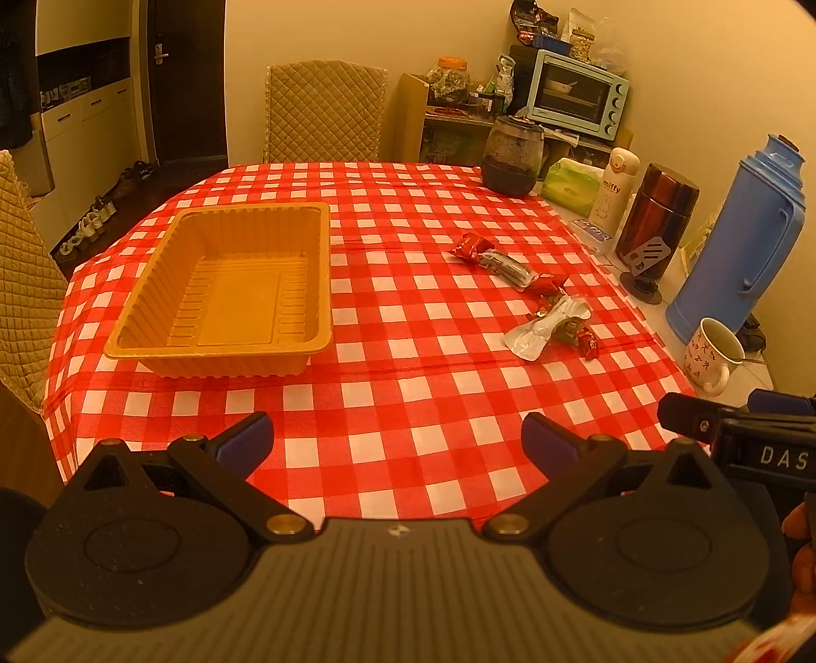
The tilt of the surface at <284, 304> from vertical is 90°.
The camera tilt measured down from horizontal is 44°.
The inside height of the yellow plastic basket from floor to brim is 6.3 centimeters.
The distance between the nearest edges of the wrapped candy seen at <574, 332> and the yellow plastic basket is 26.6 centimeters.
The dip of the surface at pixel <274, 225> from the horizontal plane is 74°.
